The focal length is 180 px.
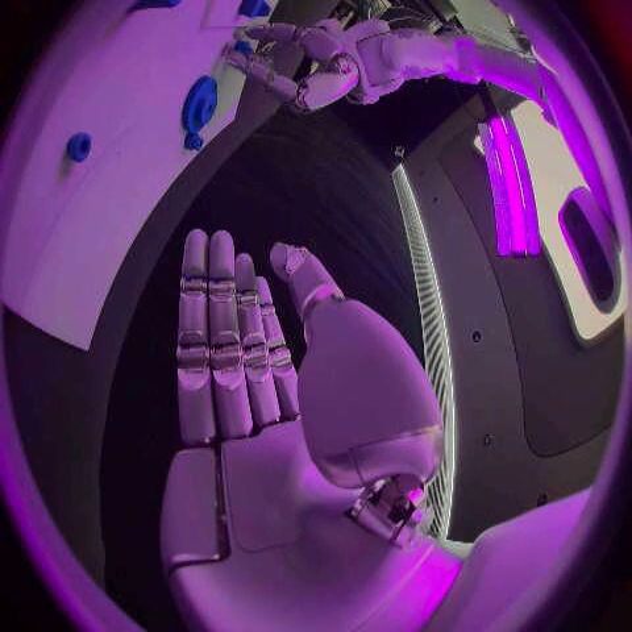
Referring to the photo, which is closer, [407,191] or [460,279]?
[460,279]

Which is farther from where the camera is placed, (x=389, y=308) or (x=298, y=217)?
(x=389, y=308)

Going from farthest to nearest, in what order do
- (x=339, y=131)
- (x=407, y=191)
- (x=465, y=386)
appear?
(x=407, y=191) → (x=339, y=131) → (x=465, y=386)

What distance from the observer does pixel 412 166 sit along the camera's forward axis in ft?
6.521

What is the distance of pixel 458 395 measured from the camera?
3.624ft

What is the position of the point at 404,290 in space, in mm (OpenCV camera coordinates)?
(853, -190, 1488)

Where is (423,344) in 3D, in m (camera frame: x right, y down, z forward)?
(1.028, 0.209, 1.438)

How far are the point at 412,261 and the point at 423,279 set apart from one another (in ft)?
0.745

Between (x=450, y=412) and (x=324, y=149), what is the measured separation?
2137mm

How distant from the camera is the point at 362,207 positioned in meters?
1.422

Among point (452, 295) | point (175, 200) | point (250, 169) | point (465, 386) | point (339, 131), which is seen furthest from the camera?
point (339, 131)

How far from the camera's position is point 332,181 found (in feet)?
4.134

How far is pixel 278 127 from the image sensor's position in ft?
3.539

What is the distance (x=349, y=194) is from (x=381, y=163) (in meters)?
1.507

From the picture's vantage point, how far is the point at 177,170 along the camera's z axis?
164 mm

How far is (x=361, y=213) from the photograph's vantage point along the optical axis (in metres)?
1.373

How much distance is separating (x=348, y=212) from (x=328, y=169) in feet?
1.212

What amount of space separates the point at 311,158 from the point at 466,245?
1509 millimetres

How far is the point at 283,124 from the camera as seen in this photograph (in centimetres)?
112.5

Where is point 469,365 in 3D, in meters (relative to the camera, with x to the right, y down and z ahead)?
(1.274, 0.320, 1.076)

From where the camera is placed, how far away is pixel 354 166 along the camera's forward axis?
159.3cm

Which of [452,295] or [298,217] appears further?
[452,295]

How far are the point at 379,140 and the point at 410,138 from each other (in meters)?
0.465
